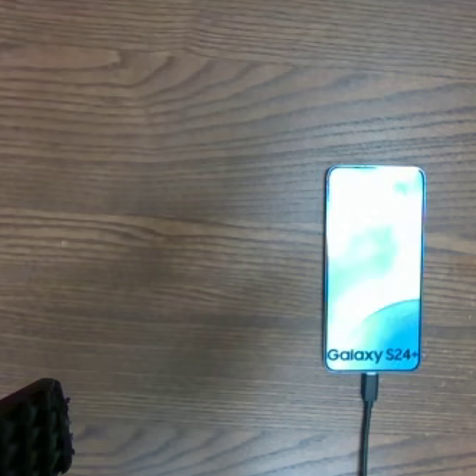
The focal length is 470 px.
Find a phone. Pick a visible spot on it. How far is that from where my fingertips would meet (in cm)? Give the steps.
Where the fingertips would meet: pixel (288, 405), depth ≈ 9.5 cm
Phone: pixel (376, 193), depth ≈ 35.5 cm
Forward = object depth - fingertip depth = 35.5 - 9.5 = 26.0 cm
Right of the fingertips ≈ 6.4 cm
Down from the fingertips ≈ -6.9 cm
Total distance = √(forward² + right² + down²) = √(26.0² + 6.4² + (-6.9)²) = 27.7 cm
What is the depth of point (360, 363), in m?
0.36
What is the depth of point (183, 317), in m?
0.36
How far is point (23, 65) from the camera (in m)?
0.34
